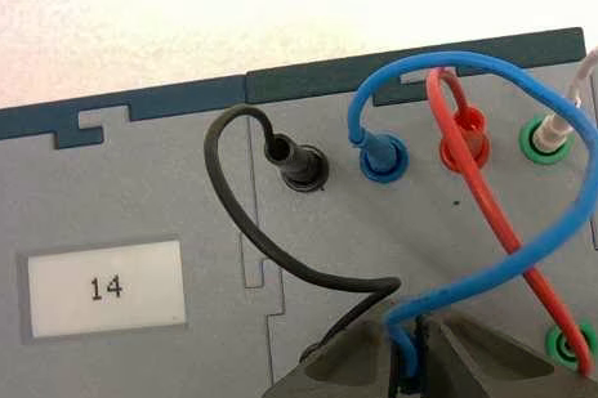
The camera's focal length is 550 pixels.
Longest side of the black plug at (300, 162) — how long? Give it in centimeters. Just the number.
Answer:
1.8
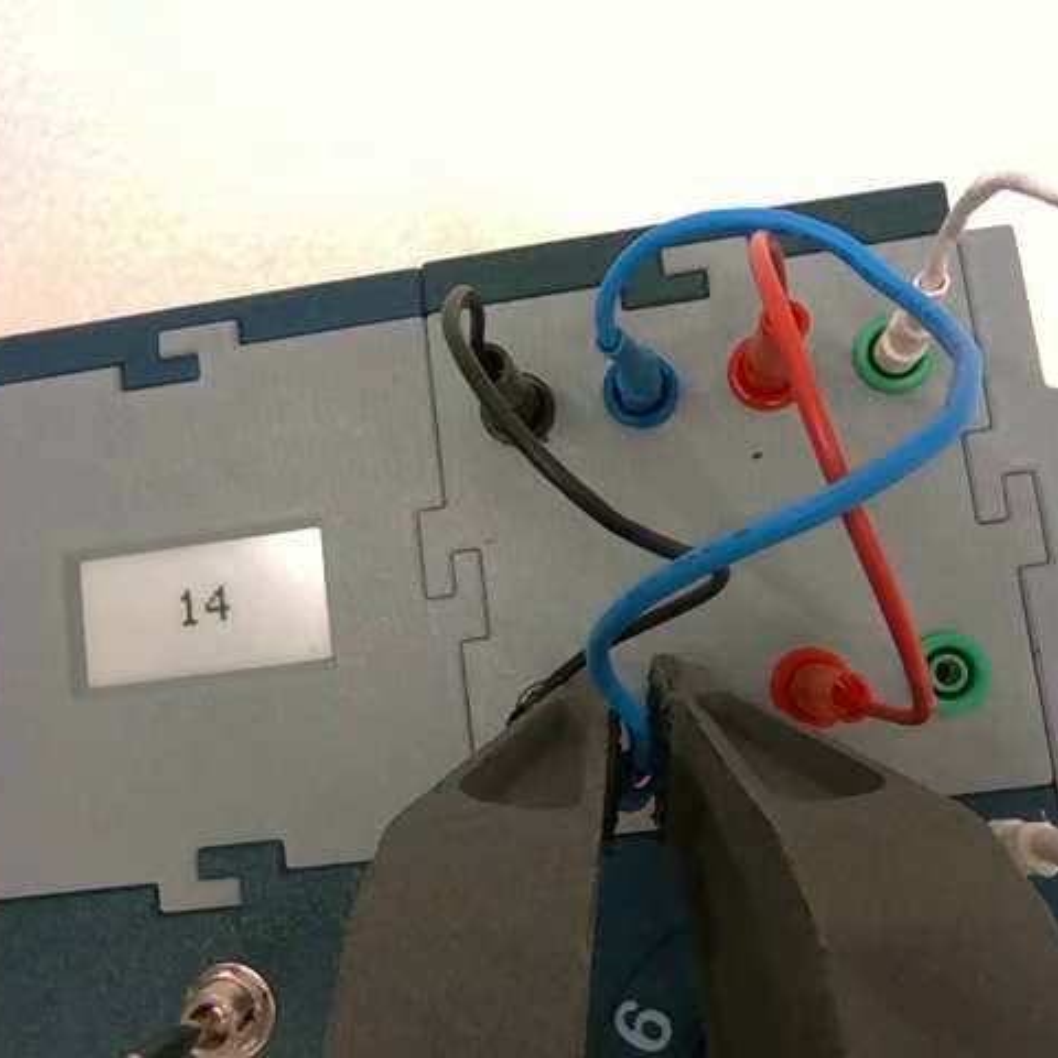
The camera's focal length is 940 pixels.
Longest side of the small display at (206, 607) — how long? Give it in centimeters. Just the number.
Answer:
4.9
